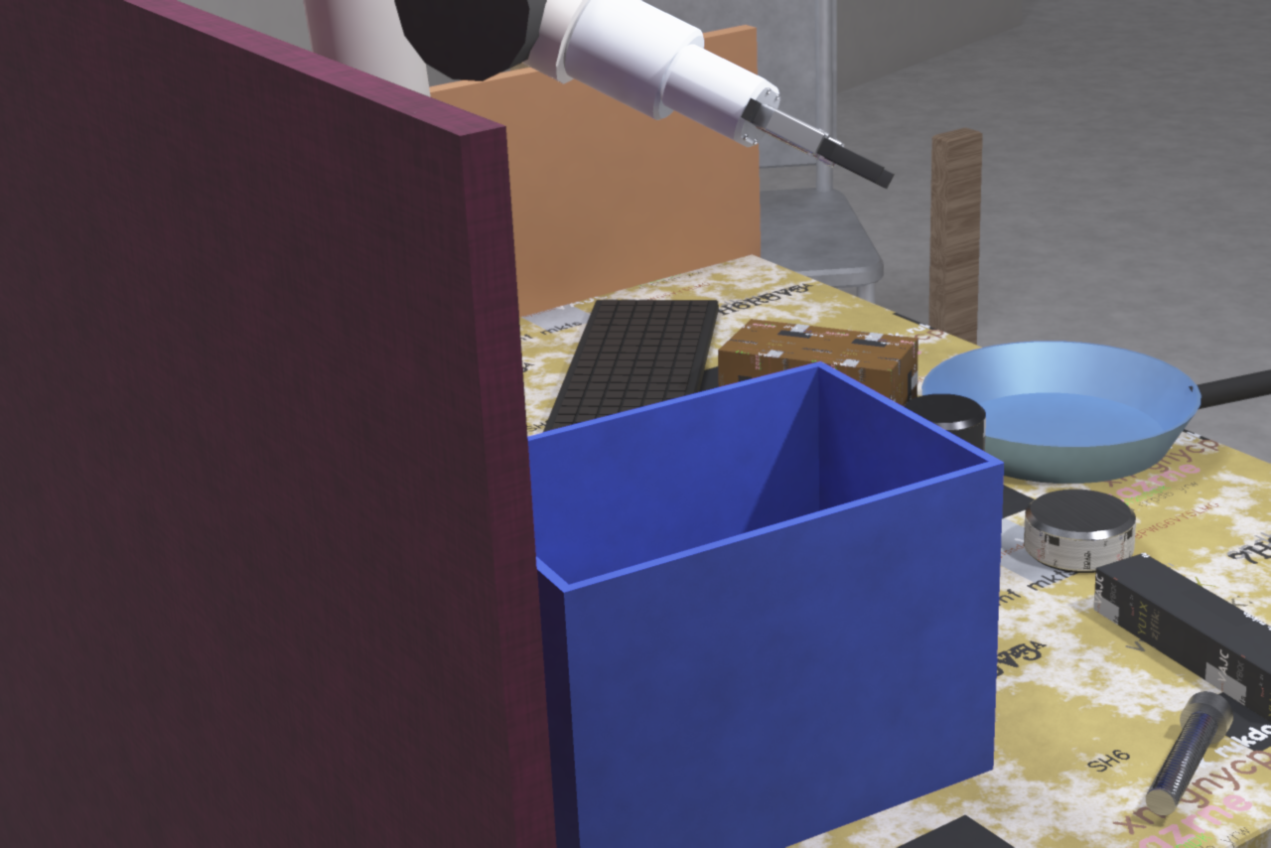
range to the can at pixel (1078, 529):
5.1 feet
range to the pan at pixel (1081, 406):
6.0 feet
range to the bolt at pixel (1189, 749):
4.2 feet
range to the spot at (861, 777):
4.1 feet
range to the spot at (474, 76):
4.6 feet
